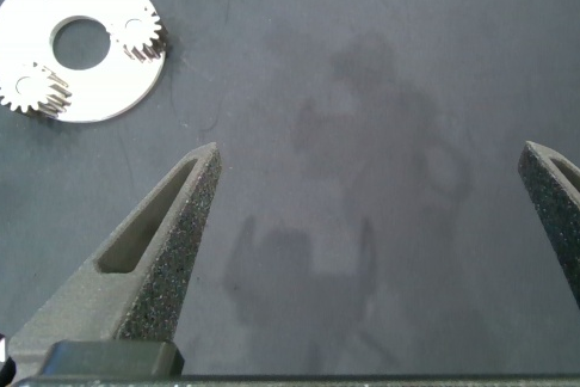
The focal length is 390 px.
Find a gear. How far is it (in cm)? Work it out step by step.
Position in the image: (34, 93)
Edge pixels: (29, 114), (36, 63)
Apparent span = √((36 - 29)² + (114 - 63)²) = 51 px
True span ≈ 4.0 cm
Depth = focal length × true span / apparent span = 390 × 4.0 / 51 = 30.6 cm
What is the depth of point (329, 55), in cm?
36.7
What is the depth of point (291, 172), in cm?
34.9
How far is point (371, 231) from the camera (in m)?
0.352
